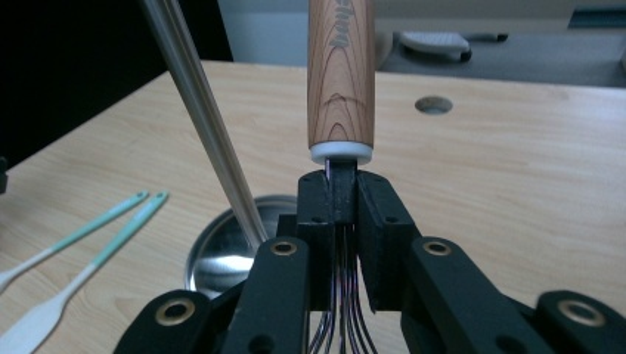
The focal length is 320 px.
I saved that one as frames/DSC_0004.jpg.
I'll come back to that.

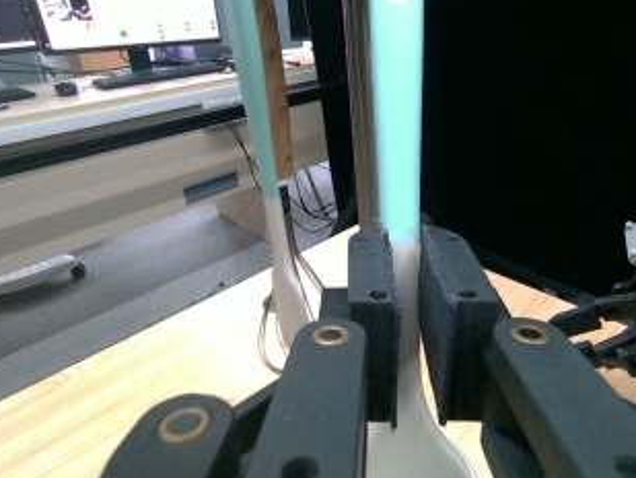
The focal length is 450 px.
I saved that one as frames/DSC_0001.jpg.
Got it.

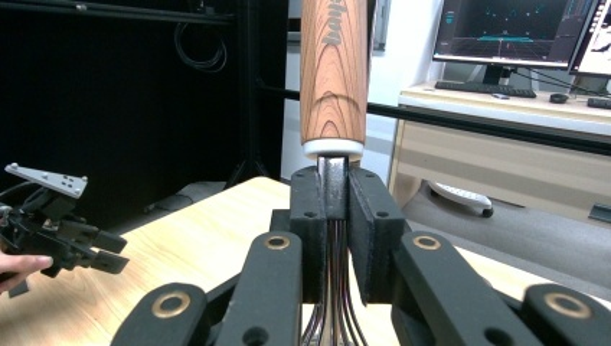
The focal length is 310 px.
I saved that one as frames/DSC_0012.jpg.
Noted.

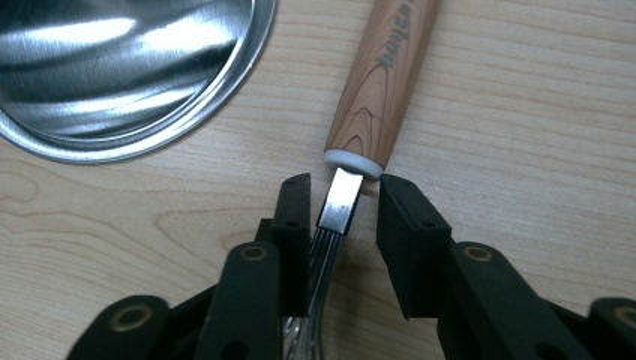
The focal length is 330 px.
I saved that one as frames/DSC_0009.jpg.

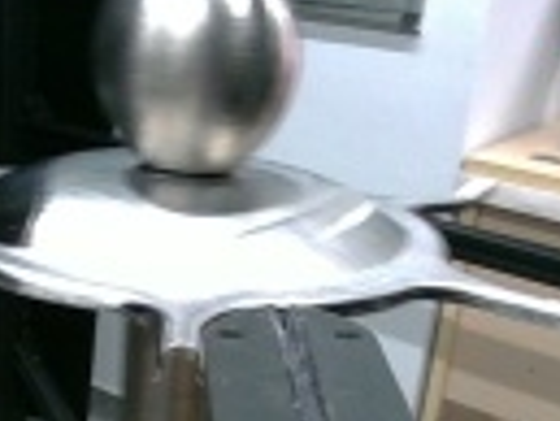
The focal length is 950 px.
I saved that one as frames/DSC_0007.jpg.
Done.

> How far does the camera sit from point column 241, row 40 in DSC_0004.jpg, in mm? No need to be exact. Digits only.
1751
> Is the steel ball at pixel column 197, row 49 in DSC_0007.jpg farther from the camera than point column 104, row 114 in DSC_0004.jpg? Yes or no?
No
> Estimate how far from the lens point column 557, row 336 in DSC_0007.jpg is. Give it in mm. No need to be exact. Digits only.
1493
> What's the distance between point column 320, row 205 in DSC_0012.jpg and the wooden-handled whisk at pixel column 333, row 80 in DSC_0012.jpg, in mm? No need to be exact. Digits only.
48
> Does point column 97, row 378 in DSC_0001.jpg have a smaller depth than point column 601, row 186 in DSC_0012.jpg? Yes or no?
Yes
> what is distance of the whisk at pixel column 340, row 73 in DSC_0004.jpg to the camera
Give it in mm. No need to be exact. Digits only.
105
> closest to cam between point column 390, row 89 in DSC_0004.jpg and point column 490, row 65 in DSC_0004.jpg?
point column 390, row 89 in DSC_0004.jpg
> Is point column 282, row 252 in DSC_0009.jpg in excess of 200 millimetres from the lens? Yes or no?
No
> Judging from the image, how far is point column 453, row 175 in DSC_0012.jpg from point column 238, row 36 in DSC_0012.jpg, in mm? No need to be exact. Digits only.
1220
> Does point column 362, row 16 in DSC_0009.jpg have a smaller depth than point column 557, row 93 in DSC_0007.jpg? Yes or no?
Yes
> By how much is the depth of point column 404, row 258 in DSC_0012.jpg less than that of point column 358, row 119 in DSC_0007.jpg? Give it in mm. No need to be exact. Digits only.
1518
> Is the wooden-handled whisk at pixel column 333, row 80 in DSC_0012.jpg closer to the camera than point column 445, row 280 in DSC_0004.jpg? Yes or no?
No
